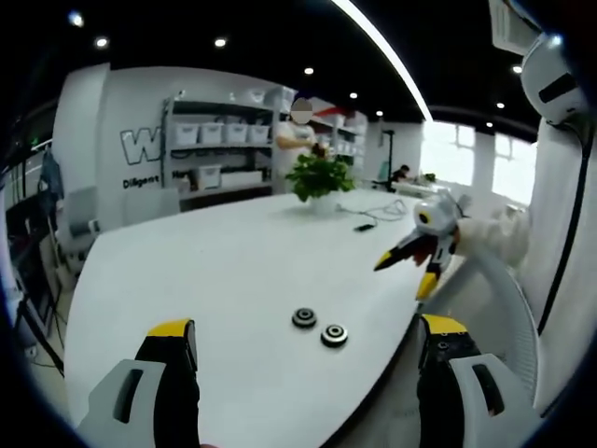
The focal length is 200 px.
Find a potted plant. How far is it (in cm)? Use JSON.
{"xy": [318, 176], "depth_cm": 92.9}
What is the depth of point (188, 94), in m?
1.910
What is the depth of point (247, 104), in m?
2.062
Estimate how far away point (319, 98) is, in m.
3.664
